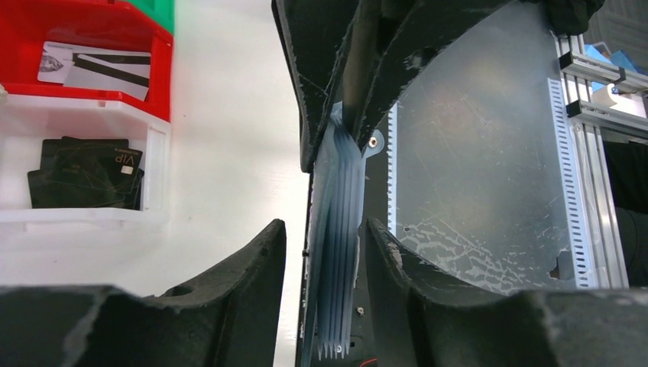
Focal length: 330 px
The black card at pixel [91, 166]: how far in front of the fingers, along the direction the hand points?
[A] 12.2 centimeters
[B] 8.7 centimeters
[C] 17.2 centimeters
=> C
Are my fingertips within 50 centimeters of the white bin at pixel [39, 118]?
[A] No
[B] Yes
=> B
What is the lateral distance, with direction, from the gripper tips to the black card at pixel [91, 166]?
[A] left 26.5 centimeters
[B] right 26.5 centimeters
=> A
